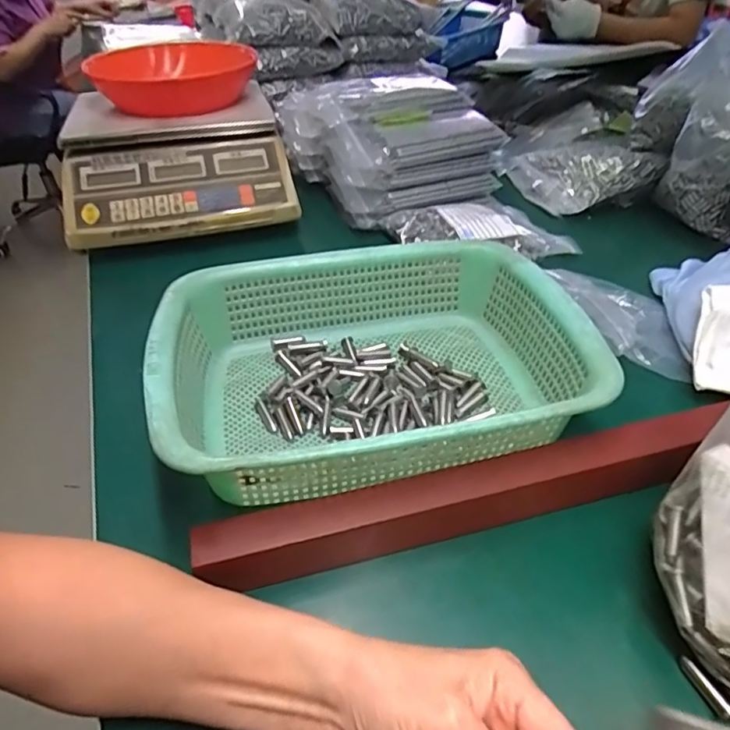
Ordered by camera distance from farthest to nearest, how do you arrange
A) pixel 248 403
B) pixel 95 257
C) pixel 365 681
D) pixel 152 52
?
pixel 152 52 > pixel 95 257 > pixel 248 403 > pixel 365 681

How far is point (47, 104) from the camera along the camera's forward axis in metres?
1.627

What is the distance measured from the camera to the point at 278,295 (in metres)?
0.458

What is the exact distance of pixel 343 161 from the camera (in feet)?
2.123

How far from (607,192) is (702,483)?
470 mm

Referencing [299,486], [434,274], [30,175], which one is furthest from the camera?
[30,175]

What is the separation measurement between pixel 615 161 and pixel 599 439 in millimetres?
460

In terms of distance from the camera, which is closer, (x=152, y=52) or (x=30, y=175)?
(x=152, y=52)

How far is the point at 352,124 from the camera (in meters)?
0.635

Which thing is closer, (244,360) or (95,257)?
(244,360)

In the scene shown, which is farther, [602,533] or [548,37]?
[548,37]

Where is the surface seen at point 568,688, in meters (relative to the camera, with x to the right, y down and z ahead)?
(0.106, 0.169, 0.283)

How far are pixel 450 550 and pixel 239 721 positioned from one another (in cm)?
15.0

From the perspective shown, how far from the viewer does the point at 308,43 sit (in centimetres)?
87.2

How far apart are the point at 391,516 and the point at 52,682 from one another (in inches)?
7.13

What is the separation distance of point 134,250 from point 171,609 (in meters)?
0.459

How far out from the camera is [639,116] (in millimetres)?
684

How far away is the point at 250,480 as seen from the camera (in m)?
0.315

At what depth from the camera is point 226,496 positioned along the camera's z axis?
0.325 meters

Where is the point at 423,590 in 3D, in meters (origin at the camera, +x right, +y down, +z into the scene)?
(0.035, 0.132, 0.316)

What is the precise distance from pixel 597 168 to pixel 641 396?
0.344m

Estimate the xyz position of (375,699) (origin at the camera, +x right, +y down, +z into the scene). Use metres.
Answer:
(0.004, 0.129, 0.208)

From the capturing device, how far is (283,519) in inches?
12.26
